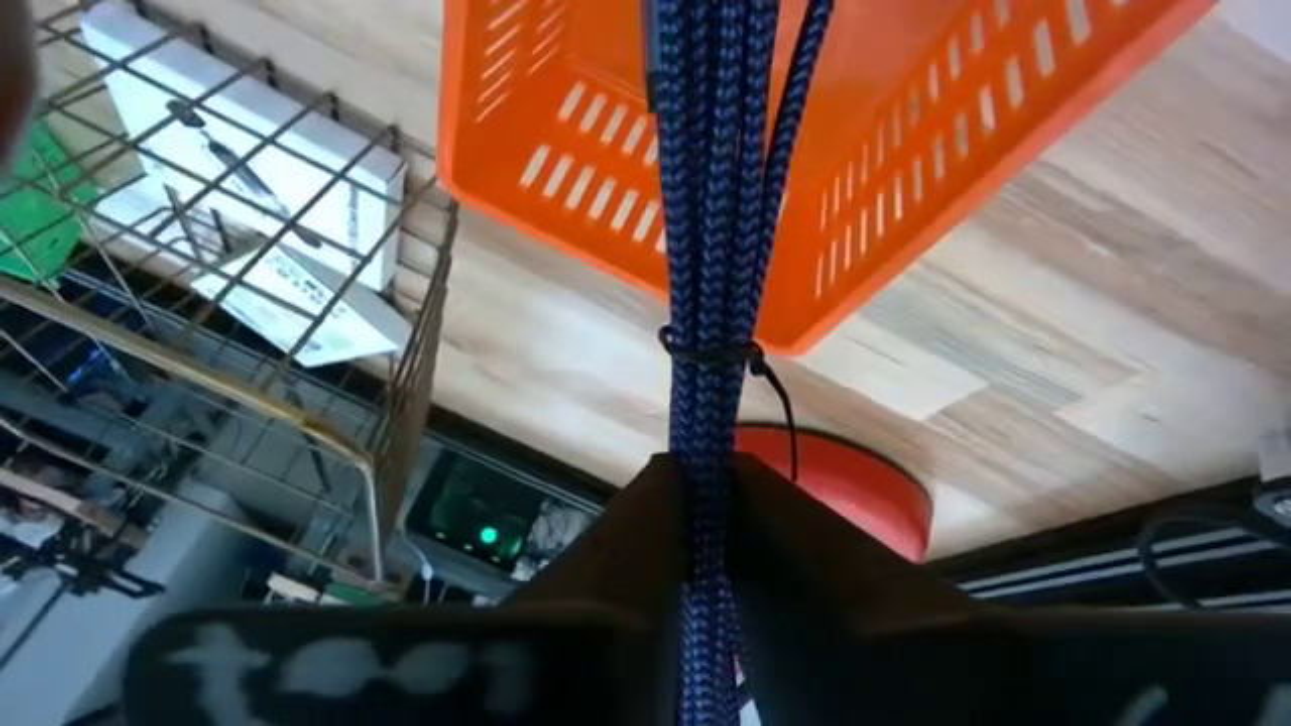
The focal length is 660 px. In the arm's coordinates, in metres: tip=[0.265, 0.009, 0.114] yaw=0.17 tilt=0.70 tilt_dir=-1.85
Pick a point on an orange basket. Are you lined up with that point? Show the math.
Orange basket: pixel (888, 184)
Where the gripper would land if lowered straight down: (847, 71)
Error right in the picture ≈ 0.019 m
Error up in the picture ≈ -0.010 m
Picture right, in the arm's axes = (cos(yaw), sin(yaw)) = (cos(0.17), sin(0.17)) = (0.986, 0.169)
Picture up, in the arm's axes = (-sin(yaw), cos(yaw)) = (-0.169, 0.986)
Move = error right × picture right + error up × picture up = 0.019 × (0.986, 0.169) + (-0.010) × (-0.169, 0.986) = (0.020, -0.007) m
Target = tip + move = (0.265, 0.009) + (0.020, -0.007) = (0.285, 0.002) m
Length of the move = √(0.020² + (-0.007)²) = 0.021 m
Lined up (within 0.02 m)? 0.021 ≥ 0.02, so no
